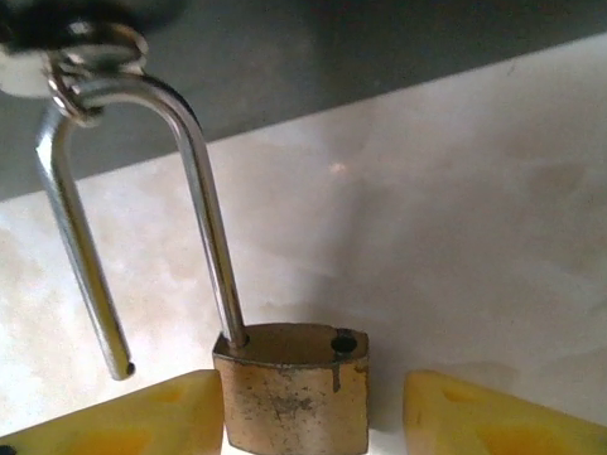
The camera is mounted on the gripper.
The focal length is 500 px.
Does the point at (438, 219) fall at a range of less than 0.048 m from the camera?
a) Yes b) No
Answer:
b) No
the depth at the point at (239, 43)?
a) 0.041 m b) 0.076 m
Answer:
b) 0.076 m
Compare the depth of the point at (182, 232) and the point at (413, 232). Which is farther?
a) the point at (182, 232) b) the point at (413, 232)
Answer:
a) the point at (182, 232)
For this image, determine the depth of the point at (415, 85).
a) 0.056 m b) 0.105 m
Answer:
b) 0.105 m
